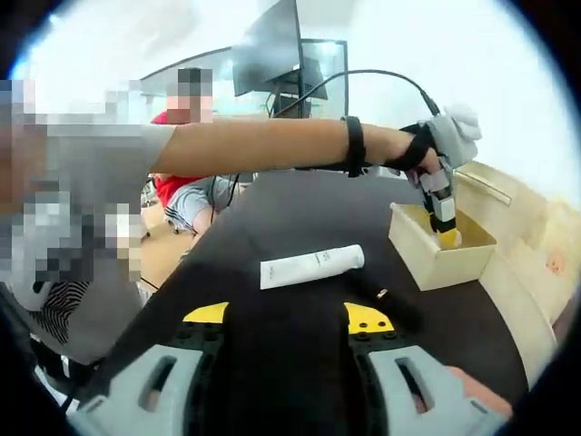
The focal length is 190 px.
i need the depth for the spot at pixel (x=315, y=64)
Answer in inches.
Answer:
39.9 in.
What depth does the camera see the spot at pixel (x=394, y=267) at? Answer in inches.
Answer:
8.3 in.
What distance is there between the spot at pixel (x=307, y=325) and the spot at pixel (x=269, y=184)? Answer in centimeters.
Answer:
44.0 cm.
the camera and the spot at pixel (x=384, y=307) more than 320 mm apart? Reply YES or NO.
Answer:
NO.
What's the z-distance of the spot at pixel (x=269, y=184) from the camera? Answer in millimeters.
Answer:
538 mm.
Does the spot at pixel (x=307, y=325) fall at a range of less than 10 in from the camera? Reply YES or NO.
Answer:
YES.
